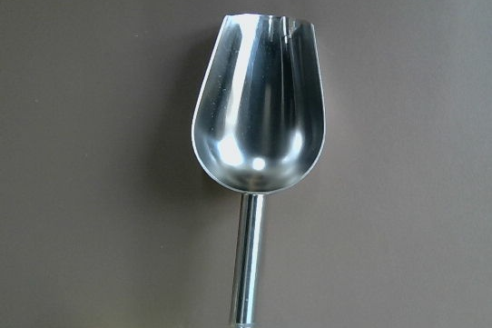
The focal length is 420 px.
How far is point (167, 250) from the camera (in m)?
0.35
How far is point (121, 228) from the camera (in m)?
0.35
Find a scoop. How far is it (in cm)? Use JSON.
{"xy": [259, 133], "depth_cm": 29.9}
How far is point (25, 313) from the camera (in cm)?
35.3
